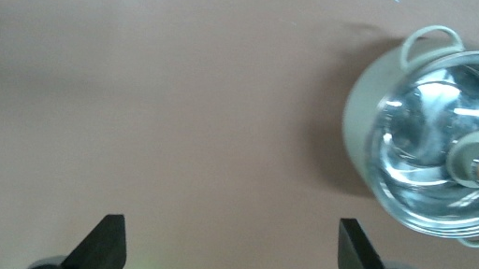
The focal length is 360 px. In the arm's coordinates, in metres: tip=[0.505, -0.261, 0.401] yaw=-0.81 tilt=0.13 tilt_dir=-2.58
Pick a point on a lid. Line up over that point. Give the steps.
Lid: at (459, 162)
Where the gripper would land: (255, 83)
Gap right in the image ≈ 0.232 m
Gap up in the image ≈ -0.062 m
Image right, in the arm's axes = (cos(yaw), sin(yaw)) = (cos(-0.81), sin(-0.81)) = (0.689, -0.724)
Image up, in the arm's axes = (-sin(yaw), cos(yaw)) = (0.724, 0.689)
Move = gap right × image right + gap up × image up = 0.232 × (0.689, -0.724) + (-0.062) × (0.724, 0.689) = (0.115, -0.211) m
Target = tip + move = (0.505, -0.261) + (0.115, -0.211) = (0.620, -0.472) m
Distance to move = √(0.115² + (-0.211)²) = 0.240 m
Lined up to begin with (within 0.02 m)? 0.240 ≥ 0.02, so no
